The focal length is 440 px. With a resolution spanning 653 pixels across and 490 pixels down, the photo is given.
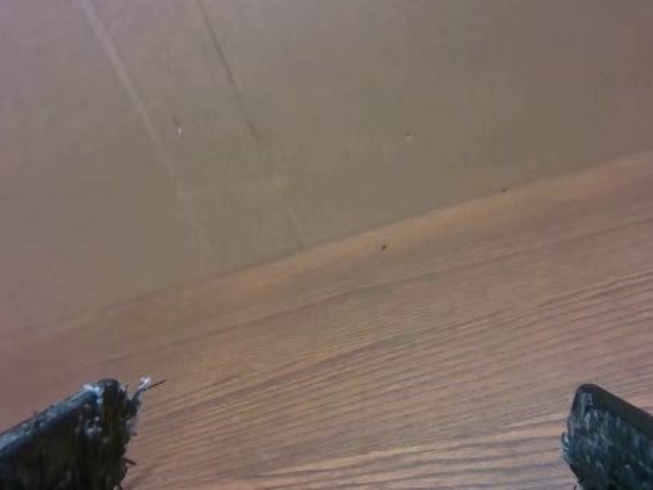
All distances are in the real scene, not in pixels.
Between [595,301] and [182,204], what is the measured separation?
544 millimetres

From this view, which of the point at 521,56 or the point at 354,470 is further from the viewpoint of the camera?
the point at 521,56

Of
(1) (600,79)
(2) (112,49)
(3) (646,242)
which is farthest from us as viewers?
(2) (112,49)

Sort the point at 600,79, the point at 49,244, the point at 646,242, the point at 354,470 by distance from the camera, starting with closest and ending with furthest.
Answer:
1. the point at 354,470
2. the point at 646,242
3. the point at 600,79
4. the point at 49,244

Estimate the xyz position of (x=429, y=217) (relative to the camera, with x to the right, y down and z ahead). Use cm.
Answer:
(14.3, -3.9, 60.6)

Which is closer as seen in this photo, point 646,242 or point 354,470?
point 354,470

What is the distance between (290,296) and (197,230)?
0.692 feet

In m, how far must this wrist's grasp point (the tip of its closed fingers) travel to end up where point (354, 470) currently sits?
0.237

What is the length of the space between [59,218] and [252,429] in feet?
1.682

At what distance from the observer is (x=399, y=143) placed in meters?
0.586

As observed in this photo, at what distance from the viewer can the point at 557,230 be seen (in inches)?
17.98

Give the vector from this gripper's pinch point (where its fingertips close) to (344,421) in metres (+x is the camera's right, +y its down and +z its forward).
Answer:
(0.008, 0.102, 0.246)

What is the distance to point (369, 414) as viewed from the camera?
338mm

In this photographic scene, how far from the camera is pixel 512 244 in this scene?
0.469 m

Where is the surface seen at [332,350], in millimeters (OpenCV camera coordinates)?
(7, 101, 424)

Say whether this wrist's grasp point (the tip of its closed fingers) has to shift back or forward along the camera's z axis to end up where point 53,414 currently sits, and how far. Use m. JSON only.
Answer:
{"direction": "back", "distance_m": 0.017}

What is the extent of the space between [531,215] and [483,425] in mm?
300

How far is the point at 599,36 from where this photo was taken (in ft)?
1.641

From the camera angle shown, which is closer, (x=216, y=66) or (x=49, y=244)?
(x=216, y=66)

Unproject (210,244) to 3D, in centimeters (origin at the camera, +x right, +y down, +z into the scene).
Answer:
(-17.6, -0.1, 68.6)

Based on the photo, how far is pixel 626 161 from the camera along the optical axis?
1.761 ft

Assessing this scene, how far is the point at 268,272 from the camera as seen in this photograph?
64.2 centimetres

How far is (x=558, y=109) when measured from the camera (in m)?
0.541

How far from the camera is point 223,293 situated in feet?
2.094

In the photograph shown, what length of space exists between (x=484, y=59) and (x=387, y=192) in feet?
0.688

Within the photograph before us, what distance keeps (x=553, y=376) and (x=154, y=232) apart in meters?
0.583

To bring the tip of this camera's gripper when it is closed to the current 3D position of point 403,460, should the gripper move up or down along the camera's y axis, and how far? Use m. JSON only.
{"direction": "down", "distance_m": 0.109}
